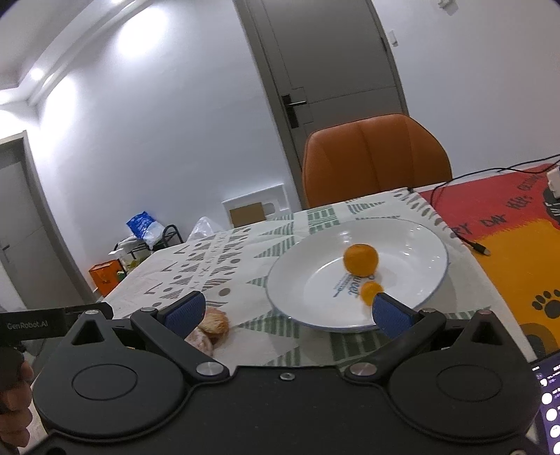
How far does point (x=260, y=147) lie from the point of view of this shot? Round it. 1.7 meters
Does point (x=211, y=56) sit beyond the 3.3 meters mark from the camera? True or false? false
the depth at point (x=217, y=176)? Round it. 1.8 meters
